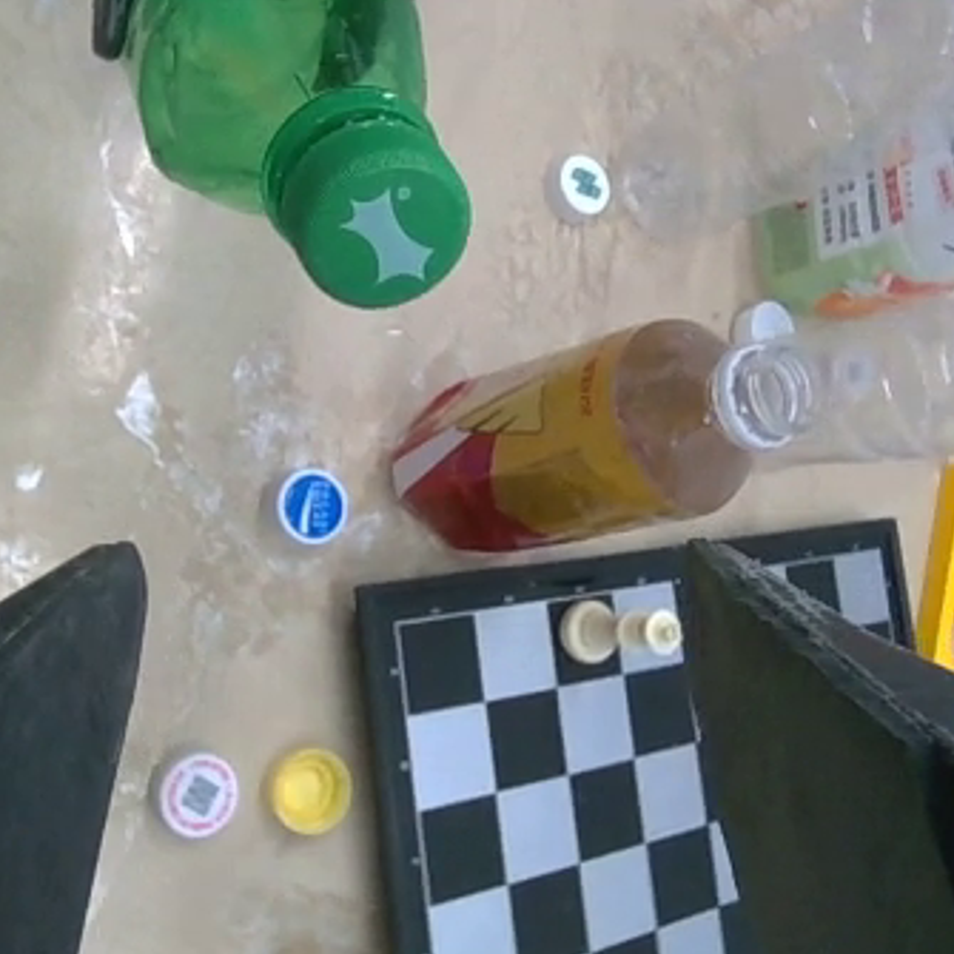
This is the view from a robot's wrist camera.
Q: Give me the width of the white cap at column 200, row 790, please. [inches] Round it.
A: Around 1in across.
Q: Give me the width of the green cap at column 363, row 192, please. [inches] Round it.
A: Around 1in across.
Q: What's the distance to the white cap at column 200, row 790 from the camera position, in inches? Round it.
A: It's roughly 15in from the lens.
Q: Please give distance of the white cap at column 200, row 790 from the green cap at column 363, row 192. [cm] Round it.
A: It comes to 28cm.
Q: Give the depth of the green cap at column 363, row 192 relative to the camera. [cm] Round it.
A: Approximately 17cm.
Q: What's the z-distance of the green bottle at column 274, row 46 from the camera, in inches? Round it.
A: The green bottle at column 274, row 46 sits about 8in away.
